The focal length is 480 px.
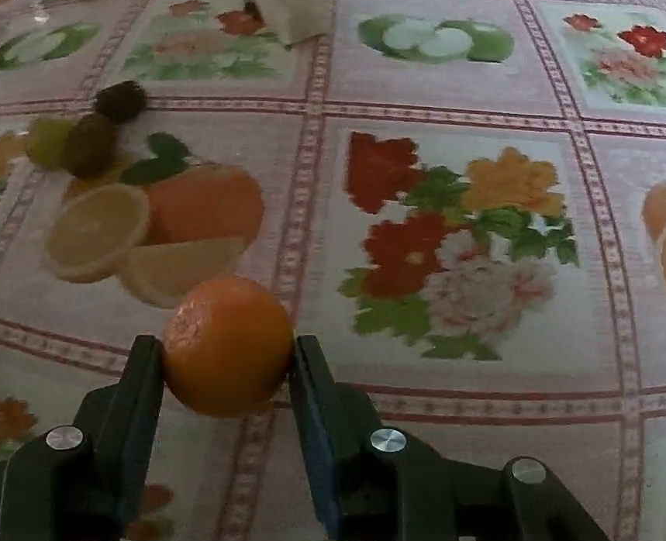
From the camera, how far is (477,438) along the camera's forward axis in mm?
133

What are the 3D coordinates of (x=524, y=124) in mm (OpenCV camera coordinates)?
(88, -61, 193)

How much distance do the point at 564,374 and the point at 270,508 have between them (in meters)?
0.099

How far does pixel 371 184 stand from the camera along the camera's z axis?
179 mm

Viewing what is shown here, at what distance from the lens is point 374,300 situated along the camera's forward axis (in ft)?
0.510

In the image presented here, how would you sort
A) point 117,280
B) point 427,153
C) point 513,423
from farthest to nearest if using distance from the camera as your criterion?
point 427,153
point 117,280
point 513,423

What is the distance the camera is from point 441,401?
0.139 metres

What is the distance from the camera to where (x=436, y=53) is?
0.220 meters

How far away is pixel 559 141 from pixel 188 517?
0.652 feet

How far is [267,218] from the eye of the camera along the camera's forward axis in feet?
0.561

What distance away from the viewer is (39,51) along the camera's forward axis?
23.2cm

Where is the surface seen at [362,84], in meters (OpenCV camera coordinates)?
(0.016, -0.084, 0.208)

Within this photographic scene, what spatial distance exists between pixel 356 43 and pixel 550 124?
0.105 m

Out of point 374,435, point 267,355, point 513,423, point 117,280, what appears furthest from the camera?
point 117,280

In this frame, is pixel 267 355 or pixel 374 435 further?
pixel 267 355

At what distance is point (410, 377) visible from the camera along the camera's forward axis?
5.63 inches

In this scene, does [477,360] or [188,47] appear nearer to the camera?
[477,360]

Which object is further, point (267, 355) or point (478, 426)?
point (478, 426)

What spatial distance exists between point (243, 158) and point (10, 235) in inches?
4.11

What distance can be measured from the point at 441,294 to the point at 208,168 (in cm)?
10.2

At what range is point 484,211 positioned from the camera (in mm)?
172

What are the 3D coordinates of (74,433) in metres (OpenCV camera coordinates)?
(-0.044, 0.030, 0.072)

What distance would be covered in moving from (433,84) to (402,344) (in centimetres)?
12.6
